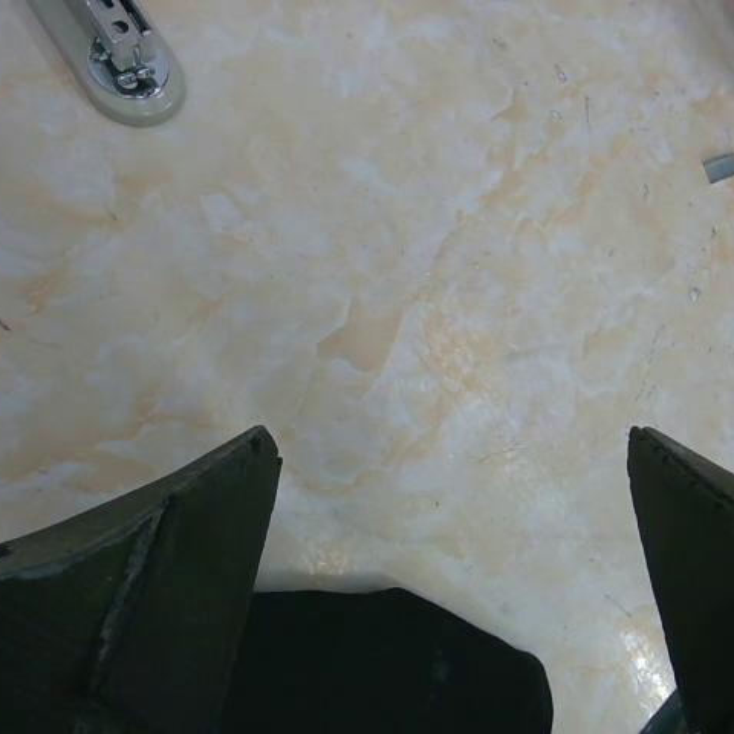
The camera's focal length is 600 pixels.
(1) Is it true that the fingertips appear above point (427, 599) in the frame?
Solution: yes
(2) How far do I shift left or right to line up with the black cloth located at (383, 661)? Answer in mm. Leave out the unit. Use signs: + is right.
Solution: -28
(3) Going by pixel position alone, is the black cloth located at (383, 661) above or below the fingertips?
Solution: below
